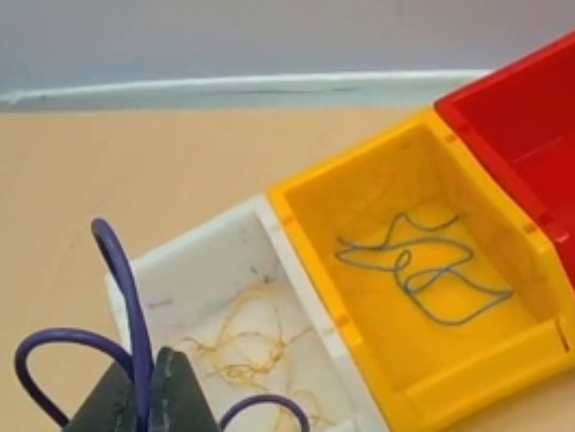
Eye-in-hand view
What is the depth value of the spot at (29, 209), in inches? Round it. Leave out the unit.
30
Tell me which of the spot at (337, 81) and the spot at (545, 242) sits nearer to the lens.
spot at (545, 242)
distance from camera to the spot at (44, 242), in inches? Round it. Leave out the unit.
28
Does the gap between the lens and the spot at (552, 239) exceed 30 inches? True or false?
False.
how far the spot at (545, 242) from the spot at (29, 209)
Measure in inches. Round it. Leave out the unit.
18
